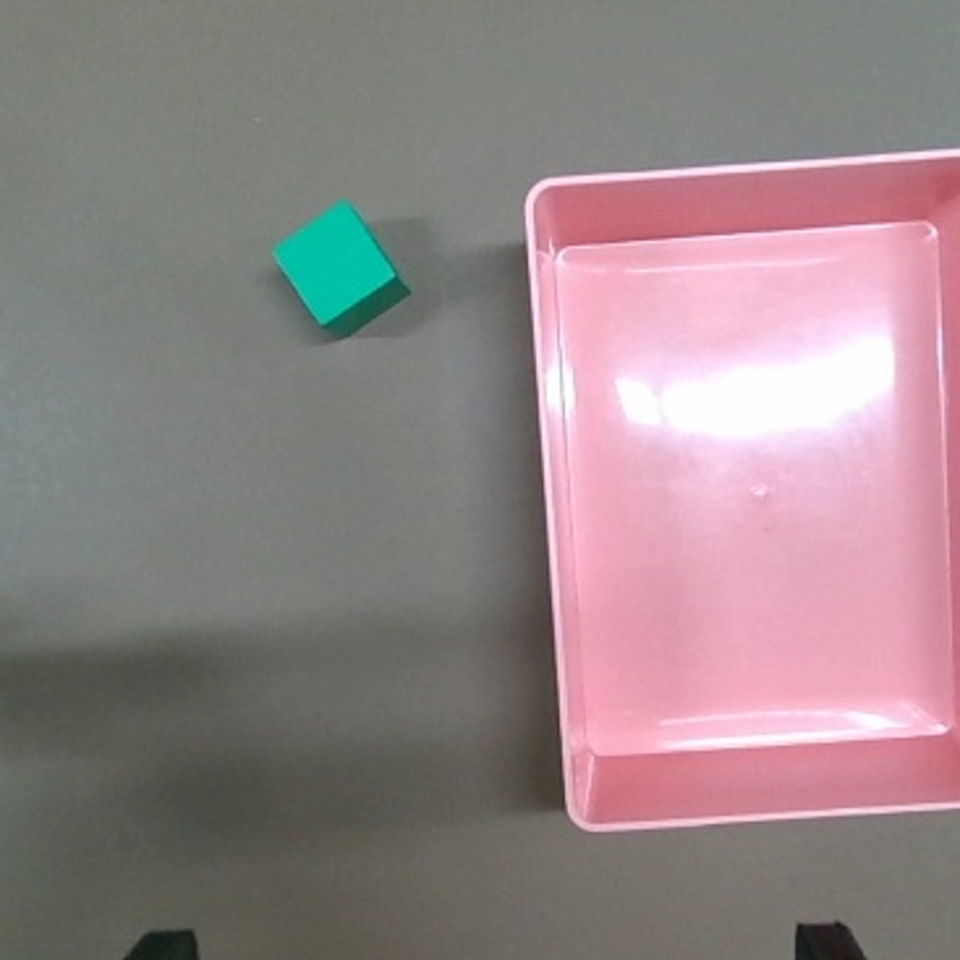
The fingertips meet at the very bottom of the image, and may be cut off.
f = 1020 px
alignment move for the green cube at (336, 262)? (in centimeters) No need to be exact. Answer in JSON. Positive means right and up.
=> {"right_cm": -11, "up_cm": 18}
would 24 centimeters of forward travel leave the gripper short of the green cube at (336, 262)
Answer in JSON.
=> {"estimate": true}
